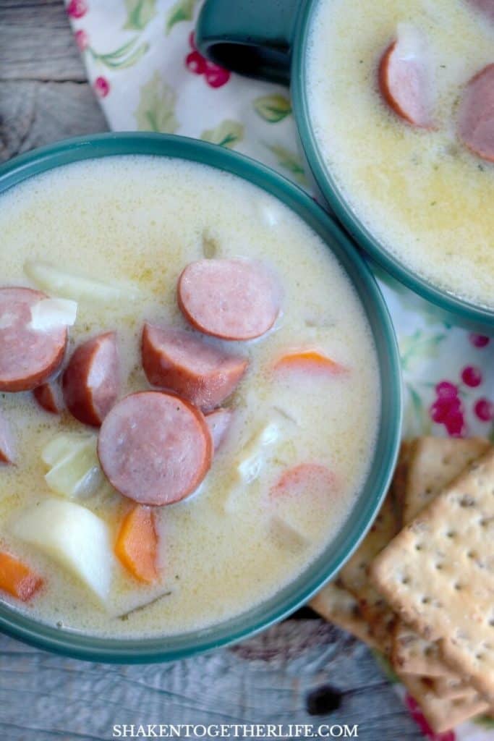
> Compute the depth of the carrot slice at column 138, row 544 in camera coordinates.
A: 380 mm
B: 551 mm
A
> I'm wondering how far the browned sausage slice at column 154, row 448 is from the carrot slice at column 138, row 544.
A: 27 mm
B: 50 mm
A
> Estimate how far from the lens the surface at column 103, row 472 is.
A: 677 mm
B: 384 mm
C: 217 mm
B
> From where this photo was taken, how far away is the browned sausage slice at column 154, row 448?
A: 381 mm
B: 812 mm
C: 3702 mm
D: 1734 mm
A
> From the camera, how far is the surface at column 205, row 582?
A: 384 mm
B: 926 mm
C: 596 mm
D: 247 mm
A
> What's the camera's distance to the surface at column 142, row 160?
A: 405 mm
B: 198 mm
A
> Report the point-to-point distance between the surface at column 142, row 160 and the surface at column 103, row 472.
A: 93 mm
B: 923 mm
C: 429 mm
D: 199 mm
A
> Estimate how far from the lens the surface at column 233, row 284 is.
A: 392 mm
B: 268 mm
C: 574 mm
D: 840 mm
A
